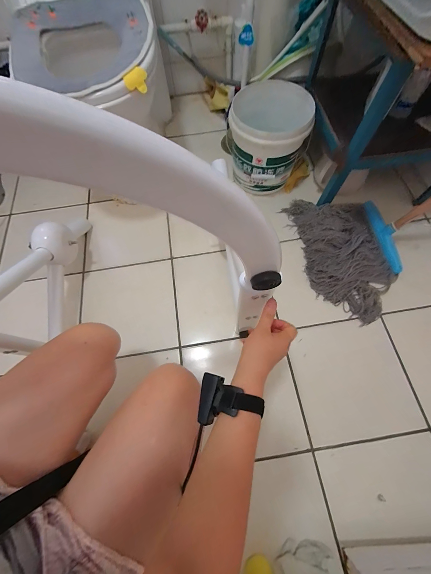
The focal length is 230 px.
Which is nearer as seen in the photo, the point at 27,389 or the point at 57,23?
the point at 27,389

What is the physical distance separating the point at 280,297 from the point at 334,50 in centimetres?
84.8

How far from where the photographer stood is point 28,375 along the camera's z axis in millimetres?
366

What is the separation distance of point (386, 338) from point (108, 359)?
0.74 meters

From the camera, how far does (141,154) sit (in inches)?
5.12

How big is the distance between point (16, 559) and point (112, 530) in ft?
0.32

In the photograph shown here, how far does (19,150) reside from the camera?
0.390 ft

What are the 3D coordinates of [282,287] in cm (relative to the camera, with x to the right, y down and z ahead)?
(21.9, 0.1, 75.8)

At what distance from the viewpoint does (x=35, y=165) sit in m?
0.13

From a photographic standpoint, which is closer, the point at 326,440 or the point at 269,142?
the point at 326,440

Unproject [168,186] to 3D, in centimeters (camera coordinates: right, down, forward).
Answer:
(-3.1, -6.7, 15.4)

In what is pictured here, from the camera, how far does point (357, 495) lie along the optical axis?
0.56 m

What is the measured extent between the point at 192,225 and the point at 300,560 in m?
0.91

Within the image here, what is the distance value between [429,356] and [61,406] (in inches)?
36.21

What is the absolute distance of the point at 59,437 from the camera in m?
0.36

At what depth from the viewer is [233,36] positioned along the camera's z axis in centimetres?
90.9

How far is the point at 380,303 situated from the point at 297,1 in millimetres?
1027

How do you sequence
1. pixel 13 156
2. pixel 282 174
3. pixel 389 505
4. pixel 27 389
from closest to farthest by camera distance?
pixel 13 156 → pixel 27 389 → pixel 389 505 → pixel 282 174

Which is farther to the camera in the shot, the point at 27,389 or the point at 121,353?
the point at 121,353

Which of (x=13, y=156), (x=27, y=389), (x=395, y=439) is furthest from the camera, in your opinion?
(x=395, y=439)

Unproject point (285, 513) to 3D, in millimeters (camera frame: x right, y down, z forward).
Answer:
(161, 521, 537)

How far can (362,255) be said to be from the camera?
737mm

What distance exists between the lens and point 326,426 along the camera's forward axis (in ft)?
2.00
